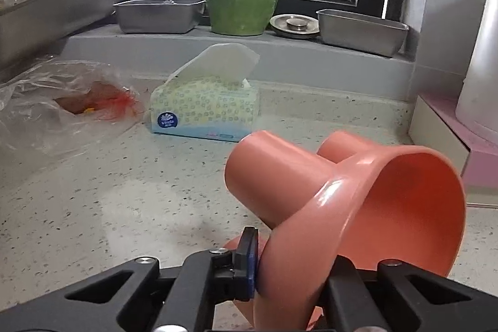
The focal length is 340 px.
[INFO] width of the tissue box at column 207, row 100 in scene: 133 mm.
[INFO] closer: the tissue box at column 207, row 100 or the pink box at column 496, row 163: The pink box.
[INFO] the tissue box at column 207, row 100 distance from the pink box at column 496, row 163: 340 mm.
